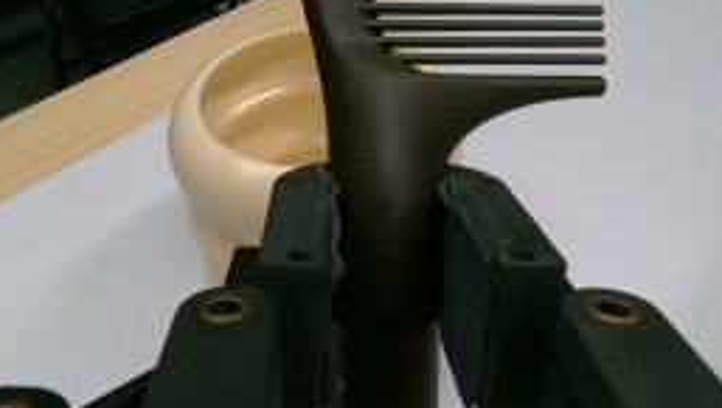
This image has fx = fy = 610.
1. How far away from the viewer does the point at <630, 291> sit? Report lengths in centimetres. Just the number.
26.9
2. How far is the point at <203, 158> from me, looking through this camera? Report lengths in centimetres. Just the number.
19.1
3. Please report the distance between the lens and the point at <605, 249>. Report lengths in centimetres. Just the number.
28.6
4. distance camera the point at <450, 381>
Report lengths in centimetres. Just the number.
23.9
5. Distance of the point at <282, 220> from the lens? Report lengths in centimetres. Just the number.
8.9
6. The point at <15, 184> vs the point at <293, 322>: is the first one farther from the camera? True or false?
true
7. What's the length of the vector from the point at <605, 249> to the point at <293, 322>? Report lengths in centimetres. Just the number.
24.1
